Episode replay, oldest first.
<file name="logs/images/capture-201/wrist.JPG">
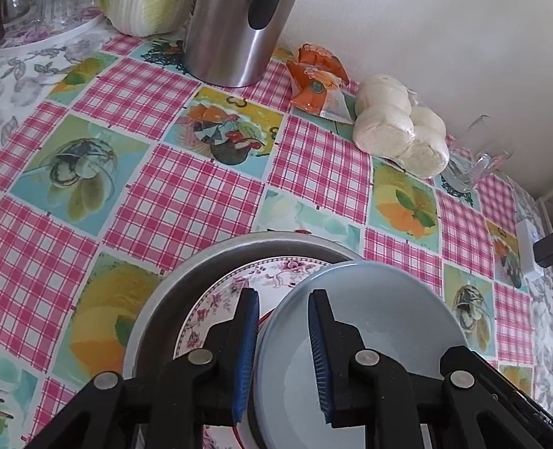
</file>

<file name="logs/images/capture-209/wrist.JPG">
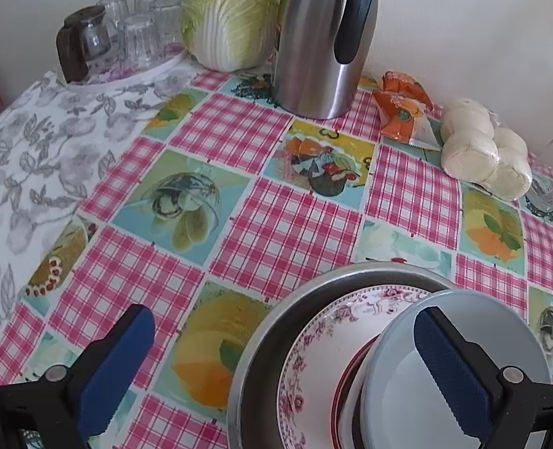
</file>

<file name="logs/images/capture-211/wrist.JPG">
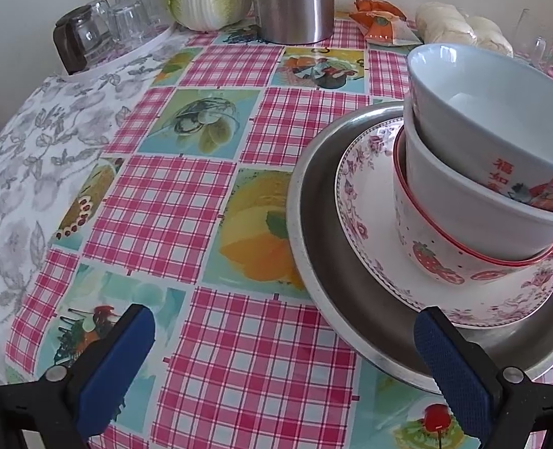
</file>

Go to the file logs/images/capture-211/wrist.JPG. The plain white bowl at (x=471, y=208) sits 4.2 in from the camera.
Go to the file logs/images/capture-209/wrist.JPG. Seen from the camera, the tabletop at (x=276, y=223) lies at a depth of 12.5 in.
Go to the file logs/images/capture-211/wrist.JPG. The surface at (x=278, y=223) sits 9.9 in from the camera.
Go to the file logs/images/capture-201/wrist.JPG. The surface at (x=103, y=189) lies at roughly 10.3 in from the camera.
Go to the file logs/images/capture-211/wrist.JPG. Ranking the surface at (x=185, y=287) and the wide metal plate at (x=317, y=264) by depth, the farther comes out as the surface at (x=185, y=287).
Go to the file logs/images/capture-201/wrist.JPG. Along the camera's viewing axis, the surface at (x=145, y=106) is 12.5 in out.
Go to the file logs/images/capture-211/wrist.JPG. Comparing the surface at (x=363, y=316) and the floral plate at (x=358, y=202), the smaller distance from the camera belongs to the surface at (x=363, y=316).
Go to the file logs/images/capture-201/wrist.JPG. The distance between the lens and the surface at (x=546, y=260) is 15.6 in.
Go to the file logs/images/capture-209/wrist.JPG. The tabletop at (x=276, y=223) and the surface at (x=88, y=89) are 15.0 in apart.
